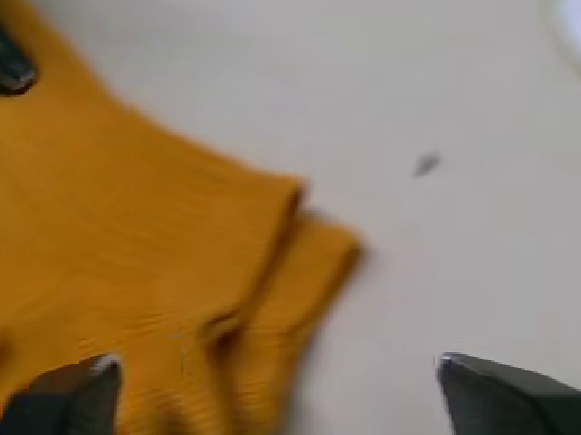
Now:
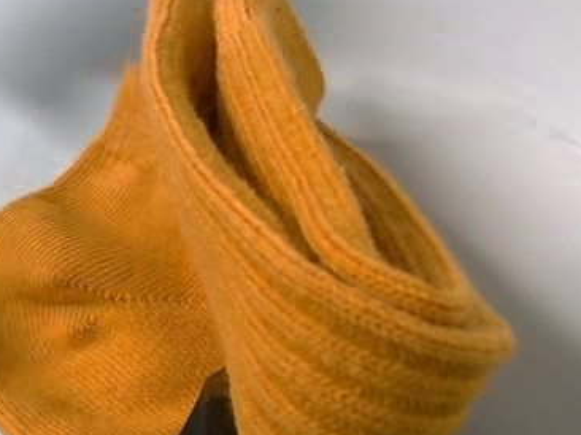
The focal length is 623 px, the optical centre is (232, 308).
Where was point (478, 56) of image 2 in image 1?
[309, 43]
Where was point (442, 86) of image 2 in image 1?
[283, 56]
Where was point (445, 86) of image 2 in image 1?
[285, 56]
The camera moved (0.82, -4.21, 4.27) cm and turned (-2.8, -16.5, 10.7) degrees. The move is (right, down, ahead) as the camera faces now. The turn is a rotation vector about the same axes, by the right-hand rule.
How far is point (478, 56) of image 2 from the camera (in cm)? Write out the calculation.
Same point in image 1: (309, 43)
Lens distortion: small
Corrected for the turn = (309, 43) rotated by (2.8, 16.5, -10.7) degrees = (446, -42)
Parallax in y = -42 - 56 = -98 px
Pixels from centre = -42 - 308 = -350 px
Depth = (focal length × move down - pixels from centre × move ahead) / parallax = (623 × (-4.21) - (-350) × 4.27) / (-98) = (-2622.83 - (-1494.5)) / (-98) = -1128.33 / (-98) = 11.5 cm
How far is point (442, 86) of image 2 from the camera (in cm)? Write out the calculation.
Same point in image 1: (283, 56)
Lens distortion: small
Corrected for the turn = (283, 56) rotated by (2.8, 16.5, -10.7) degrees = (419, -19)
Parallax in y = -19 - 86 = -105 px
Pixels from centre = -19 - 308 = -327 px
Depth = (focal length × move down - pixels from centre × move ahead) / parallax = (623 × (-4.21) - (-327) × 4.27) / (-105) = (-2622.83 - (-1396.29)) / (-105) = -1226.54 / (-105) = 11.7 cm
